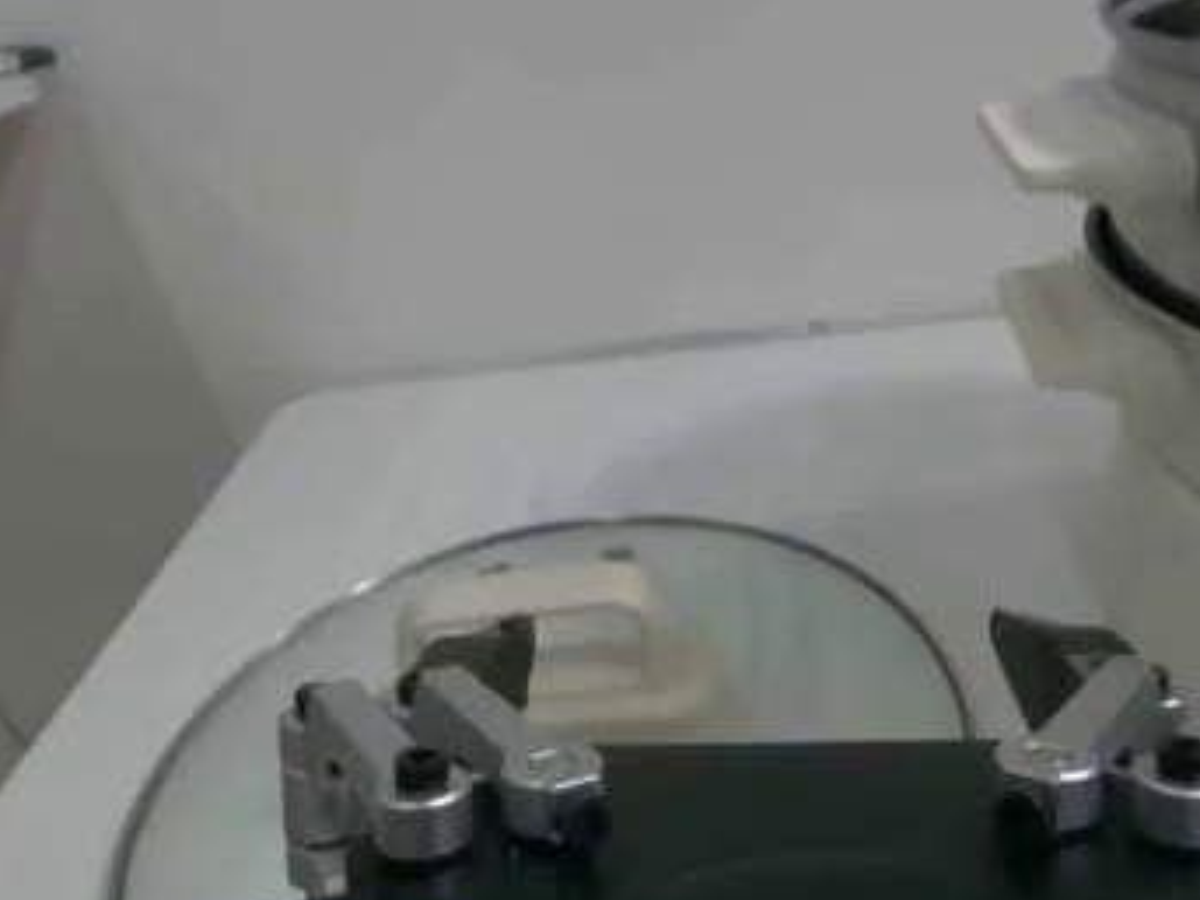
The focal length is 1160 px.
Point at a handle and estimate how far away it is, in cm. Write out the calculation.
Pixel: (1082, 145)
Opposite edges: (988, 141), (1191, 141)
Apparent size = 1191 - 988 = 203 px
Actual size: about 5.9 cm
Distance from the camera = focal length * actual size / apparent size = 1160 * 5.9 / 203 = 33.7 cm
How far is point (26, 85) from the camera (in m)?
0.626
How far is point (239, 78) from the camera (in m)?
0.650
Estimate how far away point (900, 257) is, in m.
0.692
